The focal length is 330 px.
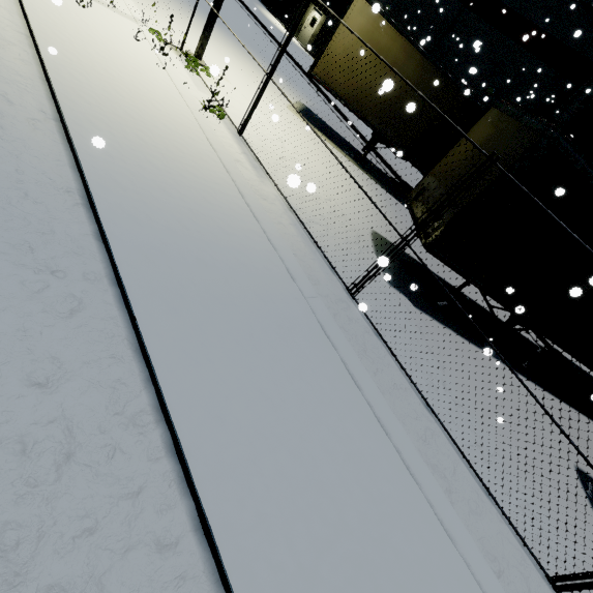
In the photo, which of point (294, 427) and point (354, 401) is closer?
point (294, 427)

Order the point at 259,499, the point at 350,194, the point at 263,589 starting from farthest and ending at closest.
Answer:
the point at 350,194
the point at 259,499
the point at 263,589

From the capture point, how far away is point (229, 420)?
3092 mm

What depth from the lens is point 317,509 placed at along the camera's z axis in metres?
3.05

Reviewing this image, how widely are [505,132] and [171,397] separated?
756 cm

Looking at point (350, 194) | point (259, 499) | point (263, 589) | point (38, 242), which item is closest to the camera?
point (263, 589)

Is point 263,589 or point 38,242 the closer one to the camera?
point 263,589

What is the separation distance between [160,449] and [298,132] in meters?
11.4

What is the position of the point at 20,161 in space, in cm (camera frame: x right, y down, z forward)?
(-315, -153, 382)

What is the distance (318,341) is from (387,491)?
76.6 inches

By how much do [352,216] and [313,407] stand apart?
22.3 feet

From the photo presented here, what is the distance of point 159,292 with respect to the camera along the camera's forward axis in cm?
358

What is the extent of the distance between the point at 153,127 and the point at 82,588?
19.8ft

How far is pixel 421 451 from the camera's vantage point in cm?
462

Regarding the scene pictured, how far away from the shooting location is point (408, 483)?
388 centimetres

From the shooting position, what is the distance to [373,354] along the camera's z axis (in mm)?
5458

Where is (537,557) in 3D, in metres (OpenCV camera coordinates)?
(3.42, 3.70, 4.62)

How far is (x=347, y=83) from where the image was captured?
12.0 m

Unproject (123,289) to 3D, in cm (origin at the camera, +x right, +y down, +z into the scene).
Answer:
(-177, -7, 341)

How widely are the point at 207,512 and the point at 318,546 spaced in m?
1.06

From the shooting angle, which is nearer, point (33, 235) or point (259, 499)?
point (259, 499)

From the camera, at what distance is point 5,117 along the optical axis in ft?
13.5

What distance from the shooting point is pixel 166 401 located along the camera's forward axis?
2.89m
